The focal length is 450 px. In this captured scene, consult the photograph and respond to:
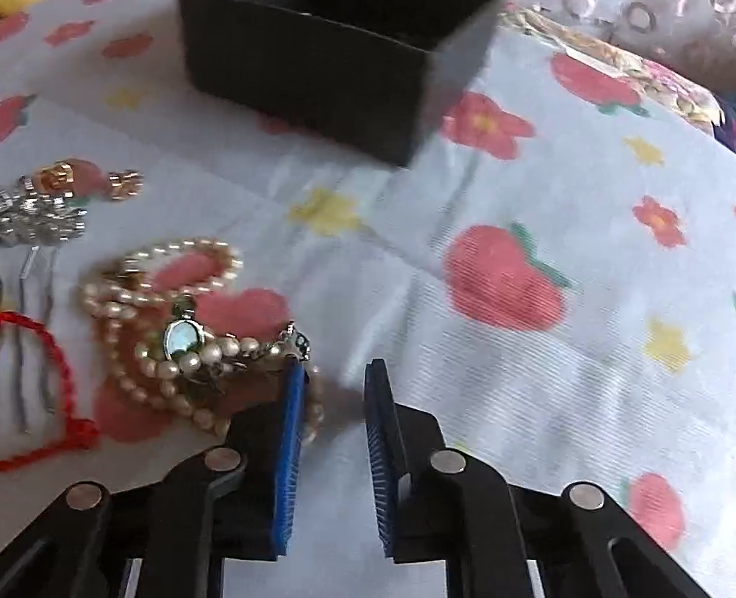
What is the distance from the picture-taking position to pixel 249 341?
0.417 feet

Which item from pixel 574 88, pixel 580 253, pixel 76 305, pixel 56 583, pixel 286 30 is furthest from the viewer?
pixel 574 88

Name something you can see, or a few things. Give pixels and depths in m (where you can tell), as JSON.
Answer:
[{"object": "small watch", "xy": [183, 336], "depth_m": 0.119}, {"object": "red cord bracelet", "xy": [2, 391]}]

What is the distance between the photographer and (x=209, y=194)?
0.541 feet

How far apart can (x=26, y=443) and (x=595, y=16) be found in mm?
2138

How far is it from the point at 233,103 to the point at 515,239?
146mm

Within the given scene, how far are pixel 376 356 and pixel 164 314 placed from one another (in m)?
0.07

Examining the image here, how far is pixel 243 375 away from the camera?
0.410 feet

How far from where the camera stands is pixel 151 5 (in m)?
0.27

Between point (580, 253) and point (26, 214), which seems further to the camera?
point (580, 253)

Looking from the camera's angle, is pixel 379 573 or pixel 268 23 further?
pixel 268 23

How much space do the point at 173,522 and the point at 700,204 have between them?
0.29 meters

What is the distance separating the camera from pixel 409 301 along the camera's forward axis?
0.15 metres

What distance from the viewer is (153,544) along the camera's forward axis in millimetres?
57

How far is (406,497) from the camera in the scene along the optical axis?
0.07 m

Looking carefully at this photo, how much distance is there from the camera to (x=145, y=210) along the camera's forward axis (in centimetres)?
15.6

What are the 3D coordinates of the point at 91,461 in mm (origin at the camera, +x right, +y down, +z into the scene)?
(-77, 48, 106)

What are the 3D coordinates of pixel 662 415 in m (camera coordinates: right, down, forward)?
(0.108, 0.045, 0.137)
